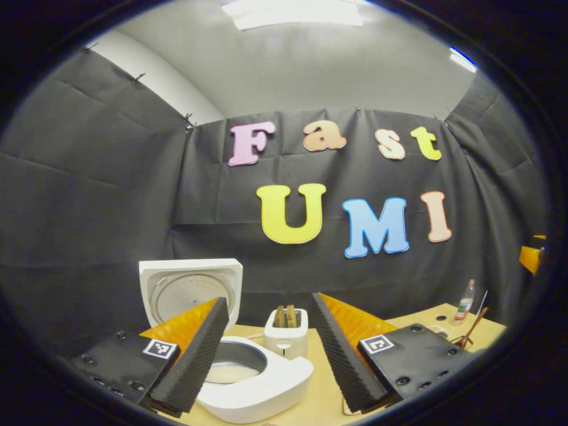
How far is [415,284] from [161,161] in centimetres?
165.2

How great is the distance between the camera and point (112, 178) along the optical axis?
0.609 m

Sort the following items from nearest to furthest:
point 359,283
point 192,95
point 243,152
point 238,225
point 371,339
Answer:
point 371,339 → point 359,283 → point 238,225 → point 243,152 → point 192,95

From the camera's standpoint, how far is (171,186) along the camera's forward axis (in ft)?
3.435

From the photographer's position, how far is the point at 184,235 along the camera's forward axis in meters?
1.001

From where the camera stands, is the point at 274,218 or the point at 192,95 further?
the point at 192,95

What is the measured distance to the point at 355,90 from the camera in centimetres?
194.0

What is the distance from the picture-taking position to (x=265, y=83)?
202.9 centimetres

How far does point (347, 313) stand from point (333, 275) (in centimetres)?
80.1

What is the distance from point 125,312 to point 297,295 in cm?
88.4

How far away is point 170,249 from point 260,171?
2.521 feet

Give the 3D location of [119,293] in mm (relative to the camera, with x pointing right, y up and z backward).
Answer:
(-761, -438, -555)

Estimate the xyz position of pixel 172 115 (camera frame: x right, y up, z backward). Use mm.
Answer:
(-801, 835, -1045)

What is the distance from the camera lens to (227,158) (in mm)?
1116

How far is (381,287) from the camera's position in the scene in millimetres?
764

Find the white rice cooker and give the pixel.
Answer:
(262, 387)

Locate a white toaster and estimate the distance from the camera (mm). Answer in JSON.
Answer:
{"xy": [286, 334], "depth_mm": 457}

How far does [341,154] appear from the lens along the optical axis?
1002 mm

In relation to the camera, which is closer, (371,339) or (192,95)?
(371,339)

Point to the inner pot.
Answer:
(233, 371)
